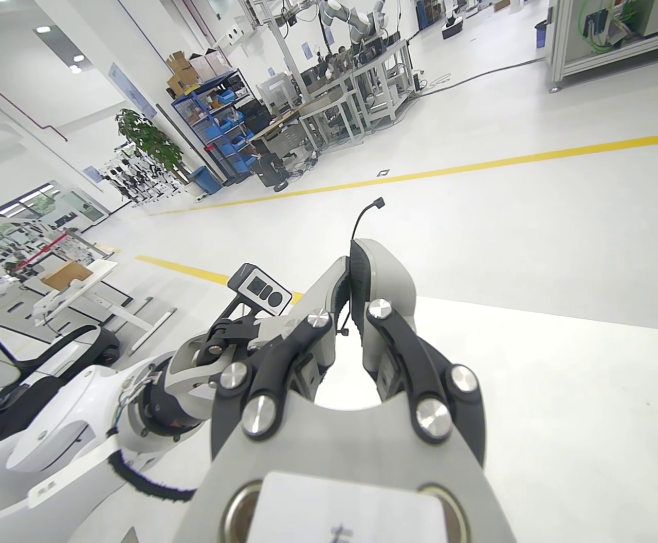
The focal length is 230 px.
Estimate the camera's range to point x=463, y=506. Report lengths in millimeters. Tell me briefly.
The depth is 46 mm.
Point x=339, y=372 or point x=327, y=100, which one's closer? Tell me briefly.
point x=339, y=372
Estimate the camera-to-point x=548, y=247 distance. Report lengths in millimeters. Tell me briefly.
About 1156 mm from the camera.
